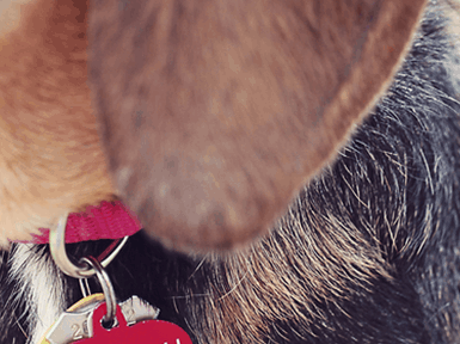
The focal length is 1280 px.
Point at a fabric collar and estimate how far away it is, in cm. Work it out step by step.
Position in the image: (97, 225)
Opposite edges: (31, 239), (134, 217)
Size in the image = sqrt((134 - 31)**2 + (239 - 217)**2) = 105 px
Real size ~ 2.4 cm
Depth = focal length * real size / size in the image = 1280 * 2.4 / 105 = 29.3 cm
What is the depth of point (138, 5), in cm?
25.1
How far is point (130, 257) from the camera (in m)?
0.303
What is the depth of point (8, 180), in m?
0.296
